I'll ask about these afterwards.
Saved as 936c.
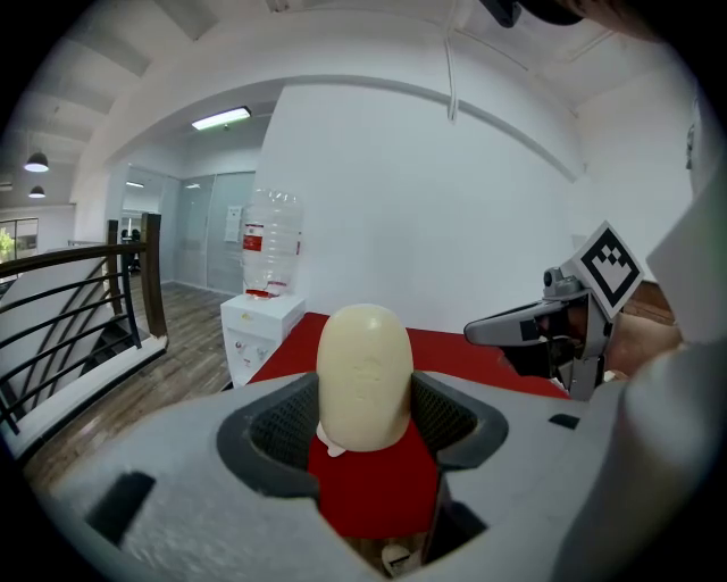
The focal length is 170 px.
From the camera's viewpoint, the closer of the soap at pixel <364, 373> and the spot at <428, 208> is the soap at pixel <364, 373>.
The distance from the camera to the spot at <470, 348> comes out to 75 centimeters.
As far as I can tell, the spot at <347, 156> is 75 centimeters from the camera.
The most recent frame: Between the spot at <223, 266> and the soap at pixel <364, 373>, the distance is 418 centimeters.
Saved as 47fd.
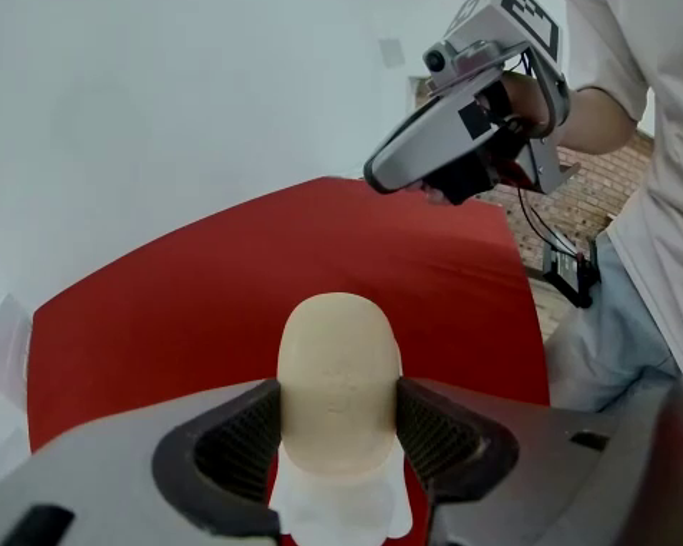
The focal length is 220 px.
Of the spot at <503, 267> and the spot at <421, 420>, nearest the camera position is the spot at <421, 420>.
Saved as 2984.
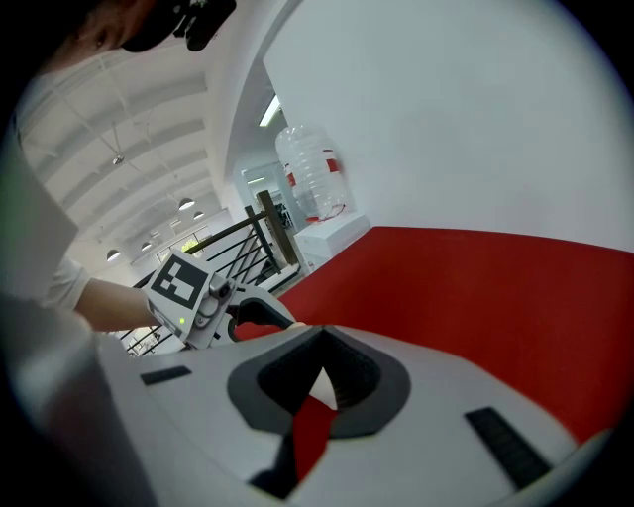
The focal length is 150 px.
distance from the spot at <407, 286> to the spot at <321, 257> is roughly 42 centimeters
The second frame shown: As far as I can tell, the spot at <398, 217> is 51 centimeters from the camera.
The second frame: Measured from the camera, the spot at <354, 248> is 39 centimeters away.
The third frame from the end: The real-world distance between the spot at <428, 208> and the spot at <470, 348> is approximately 73 centimeters.
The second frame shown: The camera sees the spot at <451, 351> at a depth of 21 centimeters.
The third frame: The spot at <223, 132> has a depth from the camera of 173 centimeters.
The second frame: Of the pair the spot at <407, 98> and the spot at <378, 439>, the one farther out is the spot at <407, 98>.
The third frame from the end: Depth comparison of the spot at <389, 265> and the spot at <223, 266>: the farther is the spot at <223, 266>.
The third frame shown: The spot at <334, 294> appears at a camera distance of 40 centimeters.
